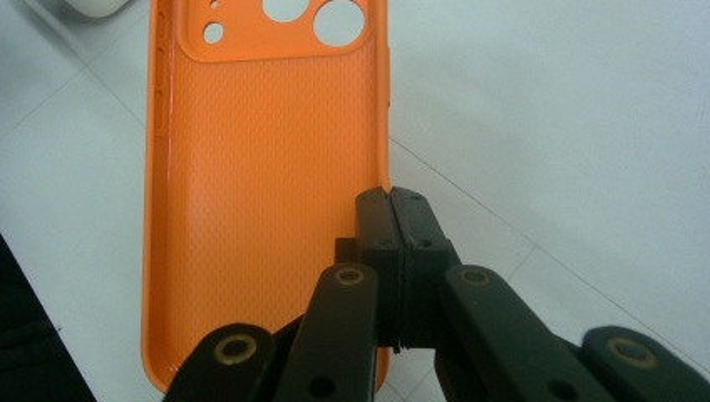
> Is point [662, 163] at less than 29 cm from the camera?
Yes.
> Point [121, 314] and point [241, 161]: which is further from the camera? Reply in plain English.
In this photo, of point [121, 314] and point [241, 161], the more distant one is point [121, 314].
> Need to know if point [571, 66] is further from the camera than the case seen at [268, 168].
Yes.
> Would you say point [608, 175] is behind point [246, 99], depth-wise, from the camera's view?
Yes.
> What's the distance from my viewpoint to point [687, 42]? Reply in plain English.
From the lens, point [687, 42] is about 19.0 cm away.
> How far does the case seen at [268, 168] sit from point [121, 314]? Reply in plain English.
The 3D distance between point [121, 314] and the case seen at [268, 168] comes to 15.3 cm.
